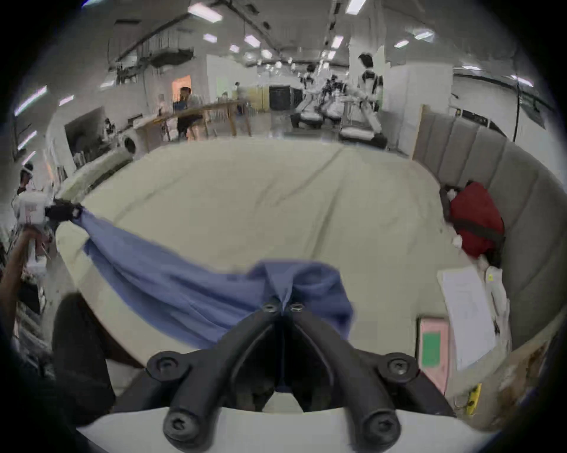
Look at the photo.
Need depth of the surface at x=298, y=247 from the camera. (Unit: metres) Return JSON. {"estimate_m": 0.309}
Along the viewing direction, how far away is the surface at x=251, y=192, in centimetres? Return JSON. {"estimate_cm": 45.3}
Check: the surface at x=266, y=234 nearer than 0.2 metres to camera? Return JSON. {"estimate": false}
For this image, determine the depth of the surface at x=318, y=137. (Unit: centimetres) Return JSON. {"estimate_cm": 275.4}
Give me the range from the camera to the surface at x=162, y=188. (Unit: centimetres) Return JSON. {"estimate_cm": 49.9}
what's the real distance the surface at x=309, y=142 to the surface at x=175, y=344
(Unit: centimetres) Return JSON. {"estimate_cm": 101.3}
